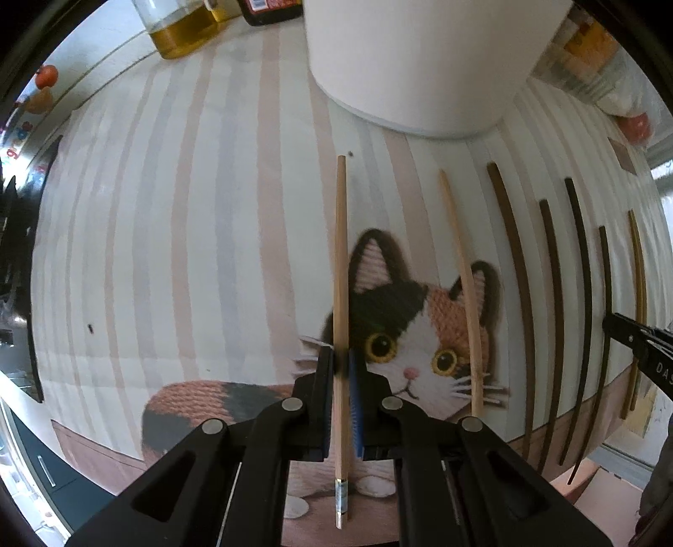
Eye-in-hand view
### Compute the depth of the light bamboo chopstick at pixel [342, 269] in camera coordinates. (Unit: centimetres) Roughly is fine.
13 cm

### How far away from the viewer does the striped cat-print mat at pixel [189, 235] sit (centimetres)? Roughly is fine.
14 cm

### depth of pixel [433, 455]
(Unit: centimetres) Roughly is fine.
5 cm

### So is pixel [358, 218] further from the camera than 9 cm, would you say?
Yep

